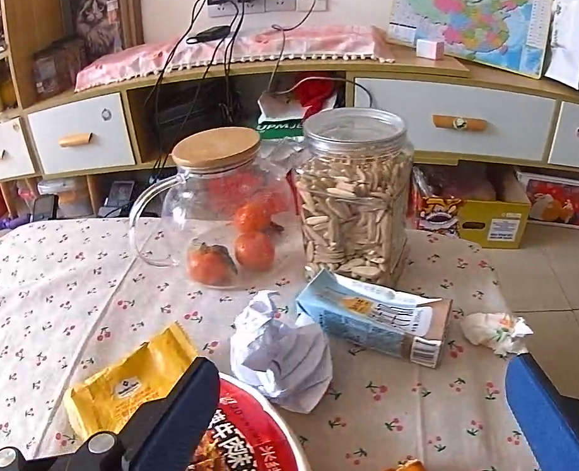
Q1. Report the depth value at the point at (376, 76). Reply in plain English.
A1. Its depth is about 768 millimetres.

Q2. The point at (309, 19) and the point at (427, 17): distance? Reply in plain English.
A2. It comes to 321 millimetres.

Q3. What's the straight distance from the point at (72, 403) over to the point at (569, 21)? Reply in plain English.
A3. Around 1102 millimetres.

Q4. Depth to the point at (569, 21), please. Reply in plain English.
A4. Estimated at 633 millimetres.

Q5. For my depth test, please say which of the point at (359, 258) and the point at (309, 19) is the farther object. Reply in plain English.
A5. The point at (309, 19) lies farther out.

